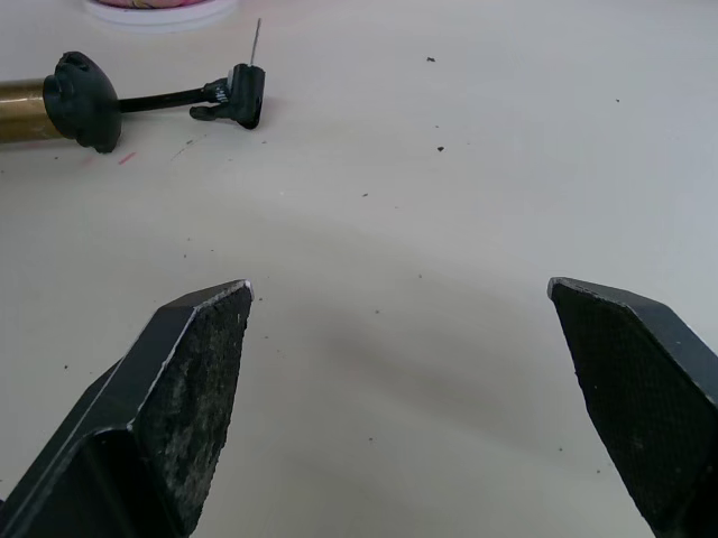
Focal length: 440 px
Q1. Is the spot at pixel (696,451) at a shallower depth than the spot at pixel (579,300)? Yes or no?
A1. Yes.

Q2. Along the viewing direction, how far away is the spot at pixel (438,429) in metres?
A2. 0.115

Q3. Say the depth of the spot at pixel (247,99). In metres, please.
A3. 0.213

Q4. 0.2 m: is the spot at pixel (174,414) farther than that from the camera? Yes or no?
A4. No.

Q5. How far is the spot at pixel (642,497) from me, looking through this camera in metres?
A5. 0.071

